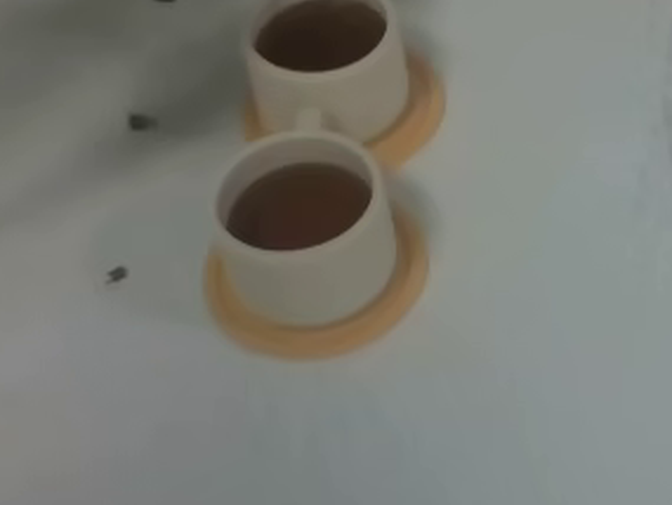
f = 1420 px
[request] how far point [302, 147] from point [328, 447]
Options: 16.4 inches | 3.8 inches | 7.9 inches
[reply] 3.8 inches
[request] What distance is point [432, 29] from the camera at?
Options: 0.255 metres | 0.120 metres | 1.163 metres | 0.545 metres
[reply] 0.545 metres
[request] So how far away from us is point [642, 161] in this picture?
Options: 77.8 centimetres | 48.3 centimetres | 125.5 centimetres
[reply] 48.3 centimetres
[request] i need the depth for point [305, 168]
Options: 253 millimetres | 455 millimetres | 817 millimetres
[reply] 455 millimetres
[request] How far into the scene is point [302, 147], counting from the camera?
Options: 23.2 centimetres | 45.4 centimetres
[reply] 45.4 centimetres
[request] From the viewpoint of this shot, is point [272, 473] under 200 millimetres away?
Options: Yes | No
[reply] No
